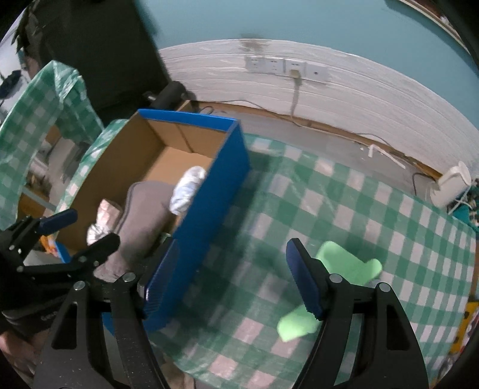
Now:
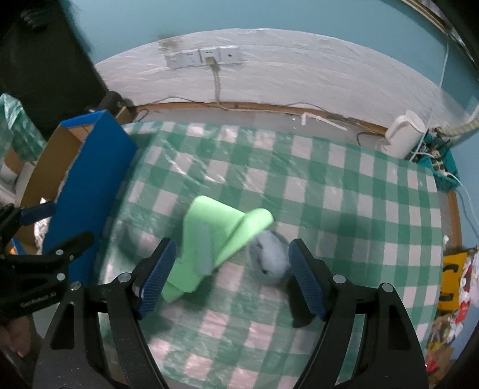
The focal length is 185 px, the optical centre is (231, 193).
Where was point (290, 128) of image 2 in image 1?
[358, 158]
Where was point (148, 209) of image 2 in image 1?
[276, 250]
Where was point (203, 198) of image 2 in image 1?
[332, 243]
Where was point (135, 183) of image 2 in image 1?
[260, 218]
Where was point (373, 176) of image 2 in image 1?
[442, 238]
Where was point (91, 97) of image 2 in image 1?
[149, 83]
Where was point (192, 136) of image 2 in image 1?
[322, 175]
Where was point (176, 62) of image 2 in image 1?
[256, 65]
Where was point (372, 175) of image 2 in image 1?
[442, 236]
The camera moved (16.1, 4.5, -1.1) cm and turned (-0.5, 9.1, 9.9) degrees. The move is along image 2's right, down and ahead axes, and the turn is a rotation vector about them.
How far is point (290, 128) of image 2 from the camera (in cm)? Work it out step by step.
In image 1: (358, 158)
Lens distortion: too large to triangulate
Estimated depth ≈ 77.4 cm
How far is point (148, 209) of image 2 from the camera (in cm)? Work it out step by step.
In image 1: (276, 250)
Lens distortion: too large to triangulate
Estimated depth ≈ 26.0 cm
